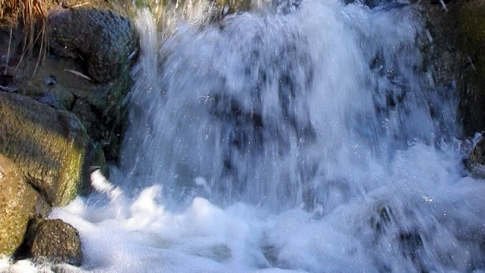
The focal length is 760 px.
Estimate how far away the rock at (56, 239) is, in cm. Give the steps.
Endpoints: (24, 241), (80, 241)
Actual size: about 23.0 cm
Size in pixels = 80 - 24 = 56 px
Depth = focal length * actual size / size in pixels = 760 * 23.0 / 56 = 312.1 cm
